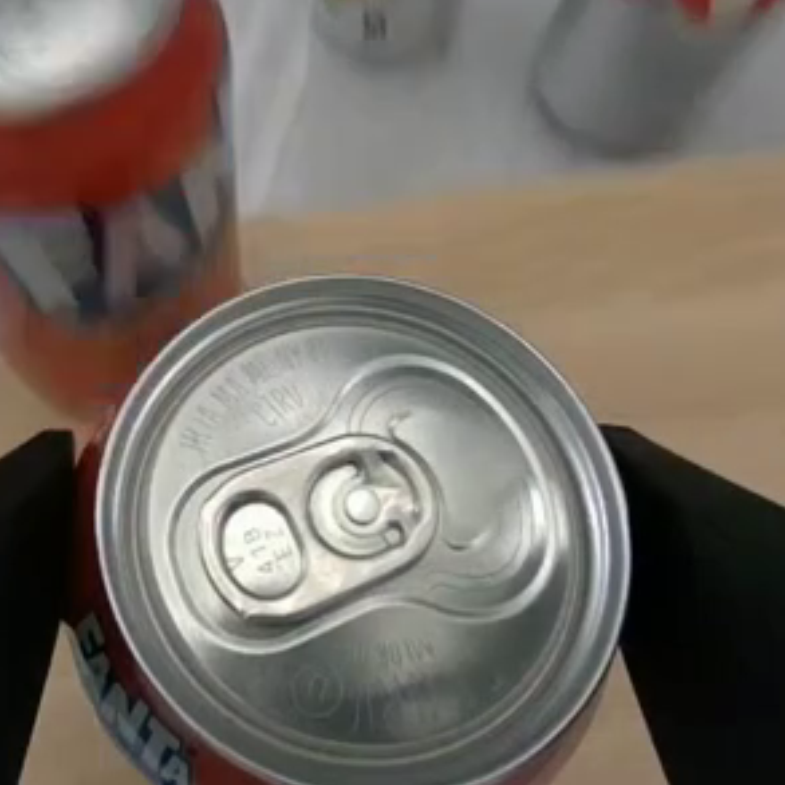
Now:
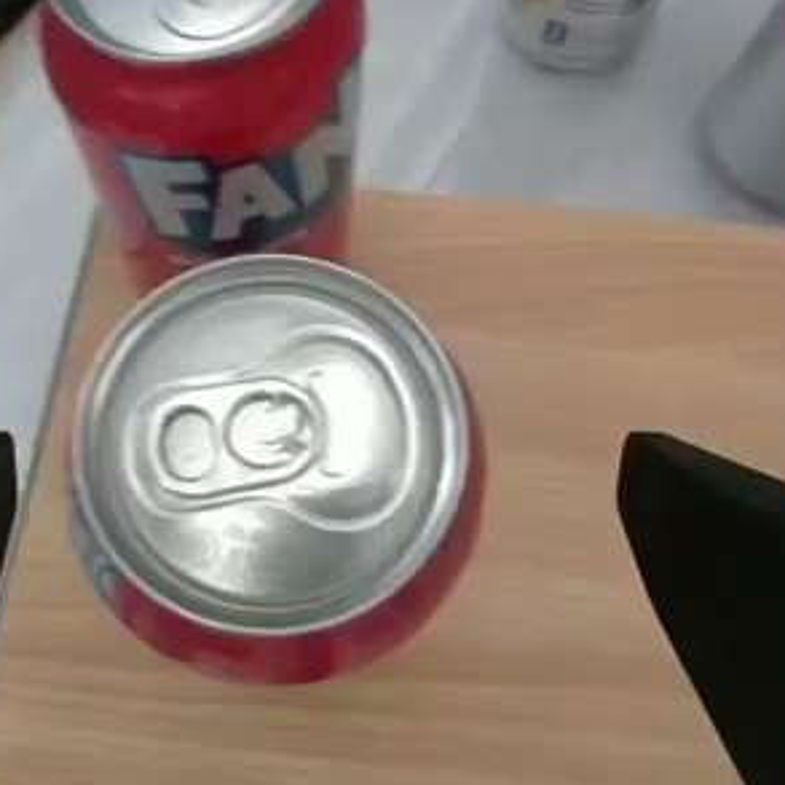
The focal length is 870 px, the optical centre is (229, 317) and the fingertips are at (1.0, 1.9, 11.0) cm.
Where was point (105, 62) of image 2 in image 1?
out of view
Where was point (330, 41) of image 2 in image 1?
[198, 53]
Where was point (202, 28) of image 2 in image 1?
[47, 64]
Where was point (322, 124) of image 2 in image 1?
[207, 146]
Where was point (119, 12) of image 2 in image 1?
out of view
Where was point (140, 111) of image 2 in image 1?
out of view
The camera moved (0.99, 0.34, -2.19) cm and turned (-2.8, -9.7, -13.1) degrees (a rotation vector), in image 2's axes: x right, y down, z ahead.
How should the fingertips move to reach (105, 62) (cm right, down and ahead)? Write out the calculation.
In image 1: out of view, so can't triangulate
Depth by eye ~ 15.5 cm
Right of the camera = (x - centre x) * depth / focal length = (105 - 229) * 15.5 / 870 = -2.2 cm
Down from the camera = (y - centre y) * depth / focal length = (62 - 317) * 15.5 / 870 = -4.5 cm
From the fingertips = (right, down, depth) - fingertips = (-2.2, -4.5, 15.5) - (1.0, 1.9, 11.0) = (-3.2, -6.4, 4.5) cm
Between the fingers? no
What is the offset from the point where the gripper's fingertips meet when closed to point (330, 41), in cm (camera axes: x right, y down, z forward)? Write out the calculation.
In image 1: (198, 53)
Lens distortion: small
Corrected for the turn = (198, 53) rotated by (2.8, 9.7, 13.1) degrees = (413, 19)
Parallax in x = 413 - 330 = 83 px
Pixels from centre = 413 - 229 = 184 px
Depth = (focal length * move right - pixels from centre * move ahead) / parallax = (870 * 0.99 - 184 * (-2.19)) / 83 = (861.3 - (-402.96)) / 83 = 1264.26 / 83 = 15.2 cm
Right of the camera = (x - centre x) * depth / focal length = (330 - 229) * 15.2 / 870 = 1.8 cm
Down from the camera = (y - centre y) * depth / focal length = (41 - 317) * 15.2 / 870 = -4.8 cm
From the fingertips = (right, down, depth) - fingertips = (1.8, -4.8, 15.2) - (1.0, 1.9, 11.0) = (0.8, -6.7, 4.2) cm
Between the fingers? no
